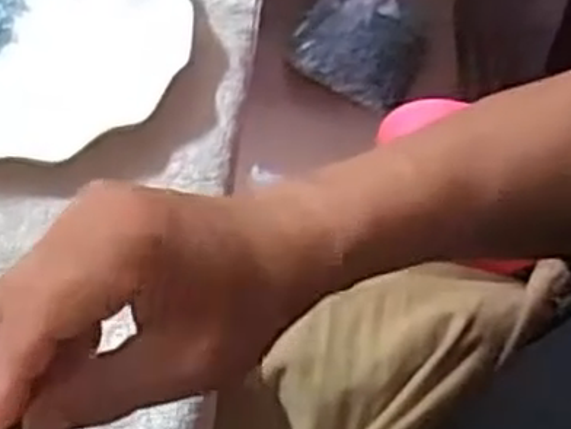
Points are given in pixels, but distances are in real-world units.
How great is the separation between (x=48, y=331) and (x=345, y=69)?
3.103 feet

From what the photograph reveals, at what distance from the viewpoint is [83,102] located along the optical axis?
517 mm

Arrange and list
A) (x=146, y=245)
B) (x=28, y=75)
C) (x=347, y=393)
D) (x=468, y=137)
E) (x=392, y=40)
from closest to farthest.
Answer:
1. (x=146, y=245)
2. (x=468, y=137)
3. (x=347, y=393)
4. (x=28, y=75)
5. (x=392, y=40)

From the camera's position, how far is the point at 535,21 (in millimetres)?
1110

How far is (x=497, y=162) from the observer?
407mm

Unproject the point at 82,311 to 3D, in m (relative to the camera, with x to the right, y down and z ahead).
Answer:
(-0.063, 0.030, 0.302)

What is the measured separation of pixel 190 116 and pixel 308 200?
0.175m

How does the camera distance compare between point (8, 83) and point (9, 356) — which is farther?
point (8, 83)

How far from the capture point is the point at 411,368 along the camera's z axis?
484mm

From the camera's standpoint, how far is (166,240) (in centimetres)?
30.6

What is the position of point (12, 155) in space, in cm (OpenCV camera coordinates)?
(-13.6, -3.0, 48.3)

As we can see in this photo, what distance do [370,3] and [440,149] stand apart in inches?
30.18

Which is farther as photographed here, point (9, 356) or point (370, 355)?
point (370, 355)

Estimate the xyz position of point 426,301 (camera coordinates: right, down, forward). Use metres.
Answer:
(0.070, 0.044, 0.508)

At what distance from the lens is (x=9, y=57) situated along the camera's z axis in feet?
1.733

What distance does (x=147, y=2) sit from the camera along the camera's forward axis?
0.554 meters

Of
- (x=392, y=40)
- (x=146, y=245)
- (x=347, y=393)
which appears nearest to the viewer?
(x=146, y=245)

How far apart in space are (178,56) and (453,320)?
20.0 centimetres

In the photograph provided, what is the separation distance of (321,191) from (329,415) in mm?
144

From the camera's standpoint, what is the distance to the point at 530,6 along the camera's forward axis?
110.3 centimetres

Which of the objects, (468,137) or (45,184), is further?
(45,184)

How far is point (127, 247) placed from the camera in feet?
0.984

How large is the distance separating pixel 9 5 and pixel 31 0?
15 millimetres
